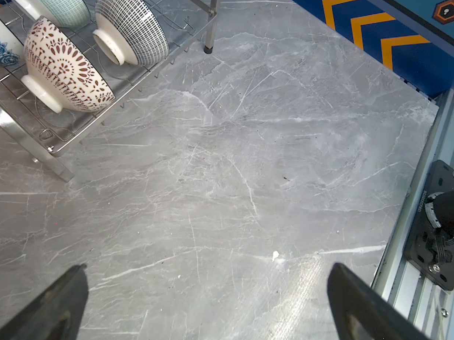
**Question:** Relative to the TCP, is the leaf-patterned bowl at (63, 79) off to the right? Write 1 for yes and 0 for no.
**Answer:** 0

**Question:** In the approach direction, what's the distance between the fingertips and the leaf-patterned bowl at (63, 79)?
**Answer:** About 0.192 m.

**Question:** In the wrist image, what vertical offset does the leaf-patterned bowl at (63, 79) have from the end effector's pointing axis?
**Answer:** Up by 0.023 m.

